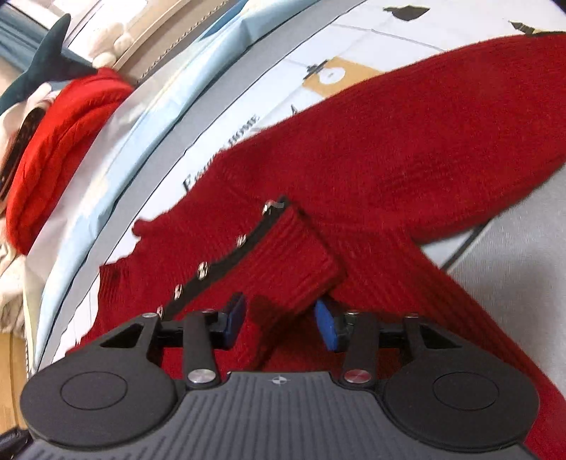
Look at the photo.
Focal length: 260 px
Q1. What distance separates pixel column 256, row 365 from the camera? No need to be exact.
A1. roughly 144 millimeters

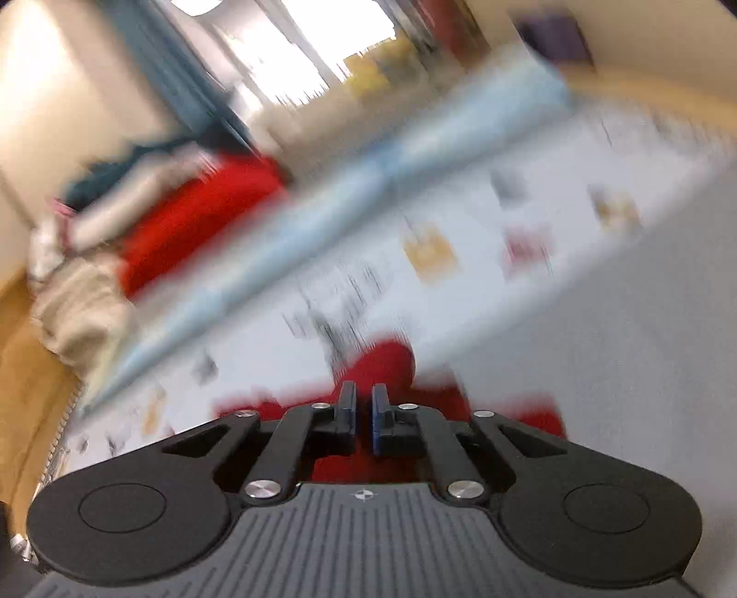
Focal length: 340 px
Q2. What distance separates pixel column 433, row 56 from the camera? No need to be exact.
A2. roughly 1115 millimeters

